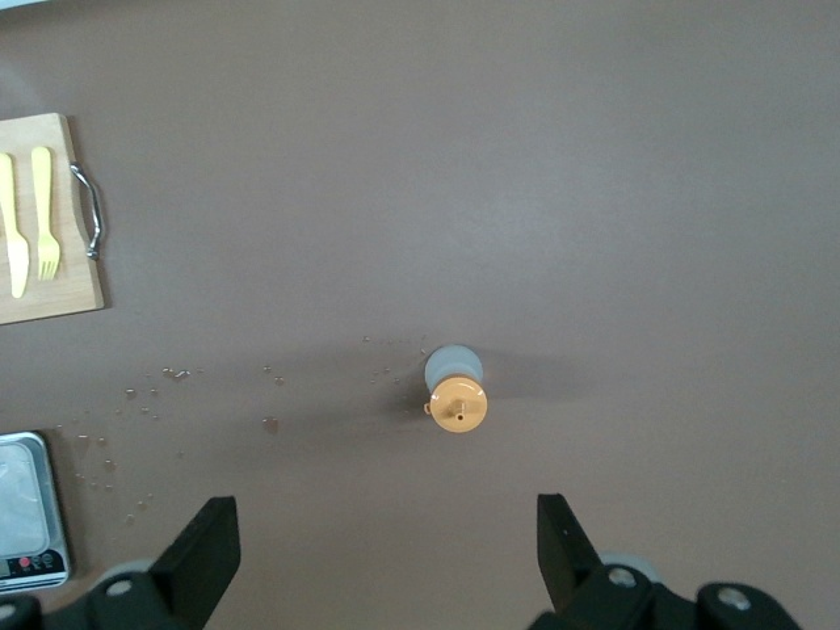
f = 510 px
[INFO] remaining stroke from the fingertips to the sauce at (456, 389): 0.299 m.
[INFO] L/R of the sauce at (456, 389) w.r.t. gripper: Right.
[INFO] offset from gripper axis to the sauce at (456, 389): 0.044 m right, 0.041 m down.
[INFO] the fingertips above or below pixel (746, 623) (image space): Above.
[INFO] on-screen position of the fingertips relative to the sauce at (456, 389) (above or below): Below.
